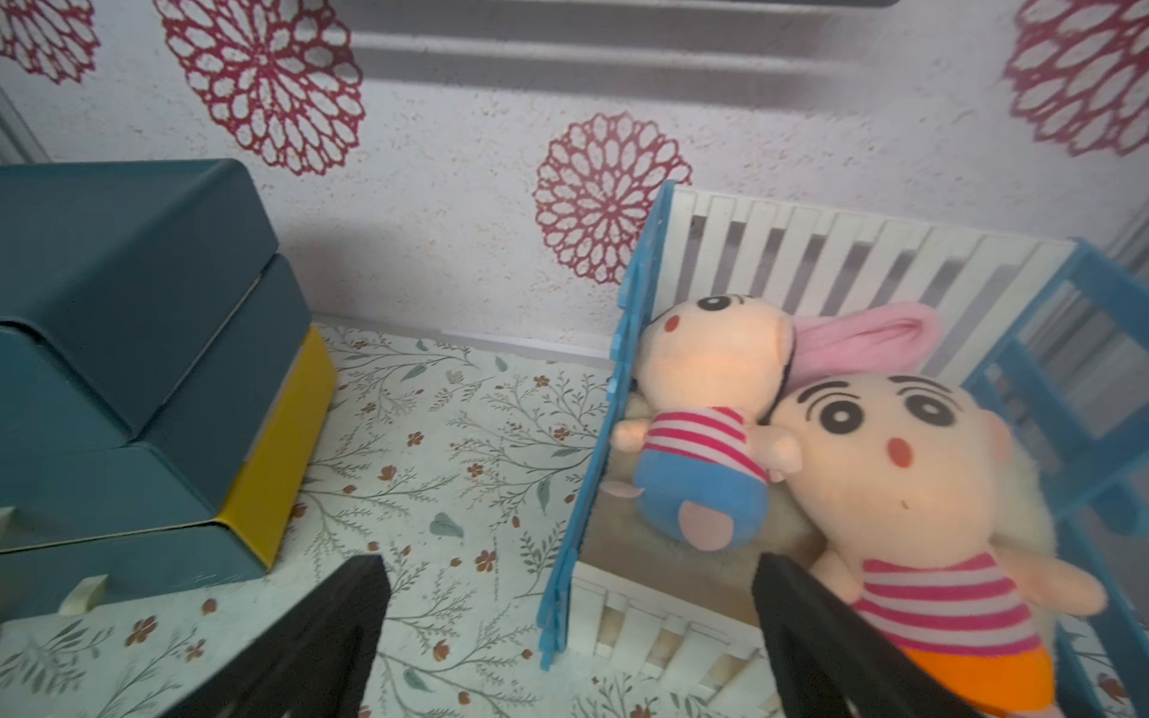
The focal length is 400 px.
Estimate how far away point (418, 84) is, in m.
0.394
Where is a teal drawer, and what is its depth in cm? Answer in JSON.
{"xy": [157, 562], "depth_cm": 27.3}
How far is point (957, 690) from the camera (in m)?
0.190
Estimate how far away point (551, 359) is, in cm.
49.9
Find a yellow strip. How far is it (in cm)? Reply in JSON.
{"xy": [257, 507], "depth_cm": 29.8}
